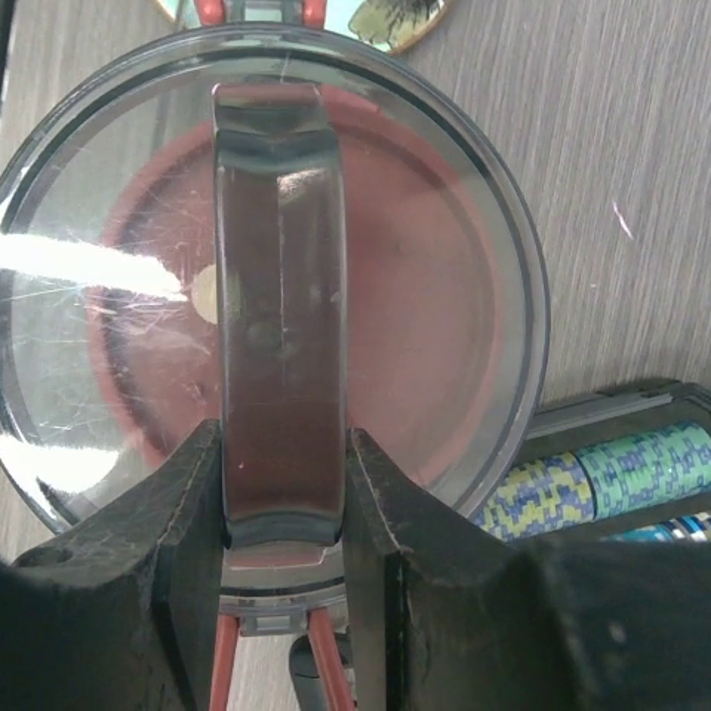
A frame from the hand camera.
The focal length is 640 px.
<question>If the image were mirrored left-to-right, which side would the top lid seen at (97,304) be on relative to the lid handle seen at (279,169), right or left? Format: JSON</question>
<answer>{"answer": "right"}</answer>
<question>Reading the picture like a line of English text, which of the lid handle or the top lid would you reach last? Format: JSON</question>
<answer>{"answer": "the lid handle"}</answer>
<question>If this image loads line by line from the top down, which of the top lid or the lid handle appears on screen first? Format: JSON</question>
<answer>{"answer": "the lid handle"}</answer>
